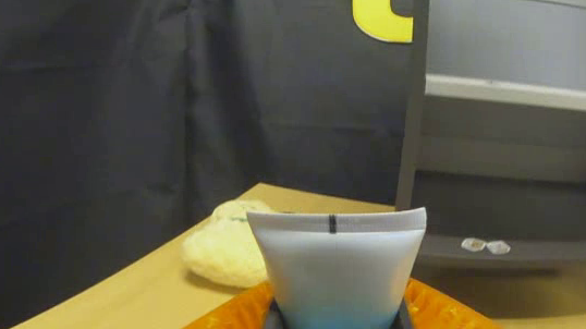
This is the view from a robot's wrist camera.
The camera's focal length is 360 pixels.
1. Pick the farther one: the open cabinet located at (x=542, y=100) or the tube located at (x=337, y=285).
open cabinet
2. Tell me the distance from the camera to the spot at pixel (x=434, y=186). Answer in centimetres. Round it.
48
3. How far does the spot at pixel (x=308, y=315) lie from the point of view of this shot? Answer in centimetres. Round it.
11
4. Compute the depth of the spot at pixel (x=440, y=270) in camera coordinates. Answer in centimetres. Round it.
47
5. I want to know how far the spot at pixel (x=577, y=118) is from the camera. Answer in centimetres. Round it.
45
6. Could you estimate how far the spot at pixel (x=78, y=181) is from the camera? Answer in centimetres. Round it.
75
